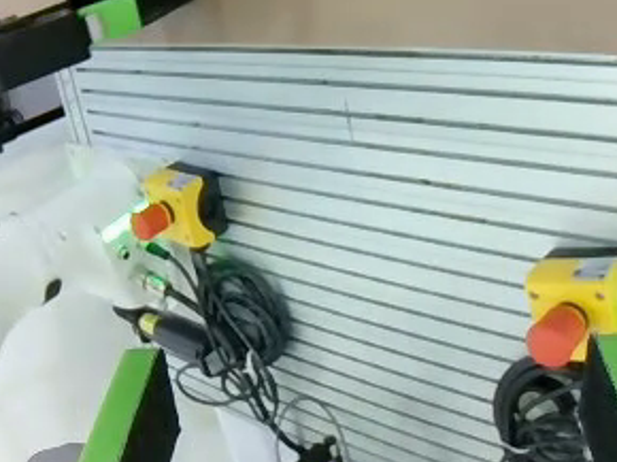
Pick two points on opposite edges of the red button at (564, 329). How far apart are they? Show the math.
Physical size: about 4.8 cm
Edge pixels: (535, 359), (580, 314)
Apparent size = sqrt((580 - 535)^2 + (359 - 314)^2) = 64 px
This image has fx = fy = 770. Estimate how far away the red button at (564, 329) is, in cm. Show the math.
Distance = focal length * physical size / apparent size = 770 * 4.8 / 64 = 57.8 cm
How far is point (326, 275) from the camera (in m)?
0.837
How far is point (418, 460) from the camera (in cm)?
87.0
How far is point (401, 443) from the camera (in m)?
0.873
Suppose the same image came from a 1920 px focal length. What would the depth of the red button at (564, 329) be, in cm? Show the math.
Distance = focal length * physical size / apparent size = 1920 * 4.8 / 64 = 144.0 cm
